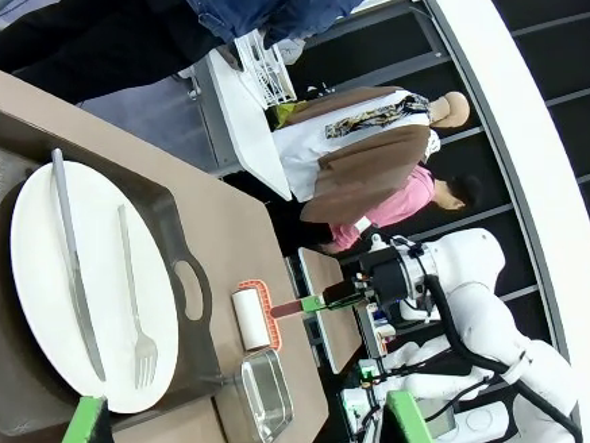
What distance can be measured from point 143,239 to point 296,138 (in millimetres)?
1701

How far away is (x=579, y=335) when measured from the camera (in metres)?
4.022

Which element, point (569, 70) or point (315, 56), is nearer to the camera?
point (569, 70)

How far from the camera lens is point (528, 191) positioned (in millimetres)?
4319

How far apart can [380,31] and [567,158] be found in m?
2.307

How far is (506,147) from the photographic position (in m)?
4.407

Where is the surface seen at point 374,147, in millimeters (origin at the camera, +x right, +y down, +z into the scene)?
(354, -327, 2141)

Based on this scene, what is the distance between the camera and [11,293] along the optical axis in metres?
0.341

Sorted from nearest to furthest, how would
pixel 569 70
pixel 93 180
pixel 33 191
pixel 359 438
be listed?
pixel 33 191
pixel 93 180
pixel 359 438
pixel 569 70

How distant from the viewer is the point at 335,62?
5.064 meters

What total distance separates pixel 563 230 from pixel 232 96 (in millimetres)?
3884

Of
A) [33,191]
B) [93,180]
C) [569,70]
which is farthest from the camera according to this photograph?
[569,70]

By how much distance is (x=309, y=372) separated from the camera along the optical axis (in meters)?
1.172

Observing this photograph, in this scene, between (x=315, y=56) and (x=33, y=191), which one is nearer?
(x=33, y=191)

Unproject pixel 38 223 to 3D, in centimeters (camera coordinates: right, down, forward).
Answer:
(-22.1, -0.2, 38.4)

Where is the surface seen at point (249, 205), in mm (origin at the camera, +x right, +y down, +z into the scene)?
(-107, -37, 1151)

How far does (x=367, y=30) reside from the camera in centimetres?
498.2

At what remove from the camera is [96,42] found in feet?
3.277

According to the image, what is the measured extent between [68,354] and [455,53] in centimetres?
509.7

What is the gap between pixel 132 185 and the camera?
0.588 metres

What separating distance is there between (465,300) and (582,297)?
416.5cm

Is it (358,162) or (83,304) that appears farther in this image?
(358,162)

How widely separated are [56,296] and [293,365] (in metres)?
0.742
